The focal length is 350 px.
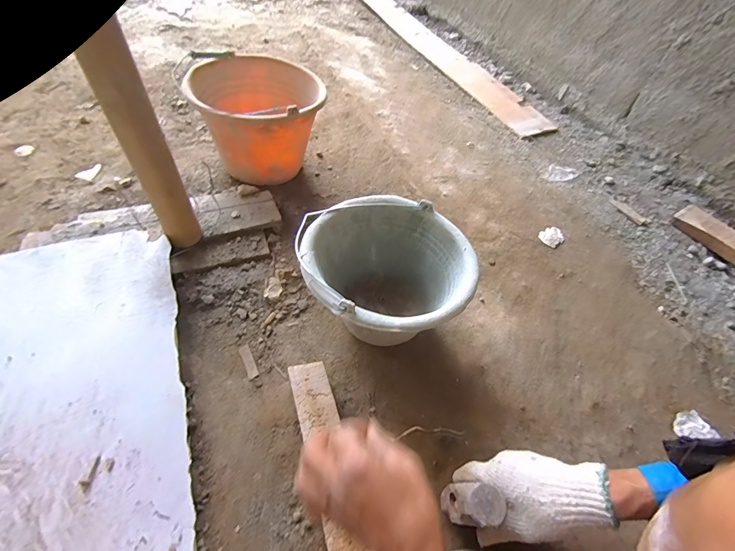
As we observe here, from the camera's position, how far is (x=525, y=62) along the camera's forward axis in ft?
4.261

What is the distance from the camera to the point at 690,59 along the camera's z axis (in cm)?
89.2

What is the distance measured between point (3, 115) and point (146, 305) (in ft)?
2.984

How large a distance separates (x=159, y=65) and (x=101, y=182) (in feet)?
1.891

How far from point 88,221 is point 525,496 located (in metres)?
0.833

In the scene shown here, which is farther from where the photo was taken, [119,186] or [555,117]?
[555,117]

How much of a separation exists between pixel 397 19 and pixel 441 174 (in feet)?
3.852

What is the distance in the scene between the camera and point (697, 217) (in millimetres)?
858

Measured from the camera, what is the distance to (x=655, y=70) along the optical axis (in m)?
0.960

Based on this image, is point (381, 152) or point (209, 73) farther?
point (381, 152)

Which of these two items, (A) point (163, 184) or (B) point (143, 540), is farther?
(A) point (163, 184)

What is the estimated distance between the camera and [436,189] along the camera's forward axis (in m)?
0.861

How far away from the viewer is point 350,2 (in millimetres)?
1731

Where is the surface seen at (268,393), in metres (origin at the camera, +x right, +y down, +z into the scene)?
(-0.153, 0.183, 0.548)

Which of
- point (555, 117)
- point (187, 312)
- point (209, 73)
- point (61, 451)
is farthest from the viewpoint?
point (555, 117)

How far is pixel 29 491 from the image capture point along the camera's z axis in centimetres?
43.8

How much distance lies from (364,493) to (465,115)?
3.673 feet

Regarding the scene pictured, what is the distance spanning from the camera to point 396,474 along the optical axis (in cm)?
30.7

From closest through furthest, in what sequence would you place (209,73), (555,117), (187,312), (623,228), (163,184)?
(163,184), (187,312), (209,73), (623,228), (555,117)

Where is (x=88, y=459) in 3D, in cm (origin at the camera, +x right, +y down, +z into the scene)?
(-36.0, 23.8, 45.7)

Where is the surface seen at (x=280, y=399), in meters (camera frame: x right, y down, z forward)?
(-0.133, 0.189, 0.541)

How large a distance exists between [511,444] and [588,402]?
16.8 centimetres

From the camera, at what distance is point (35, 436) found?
1.533ft
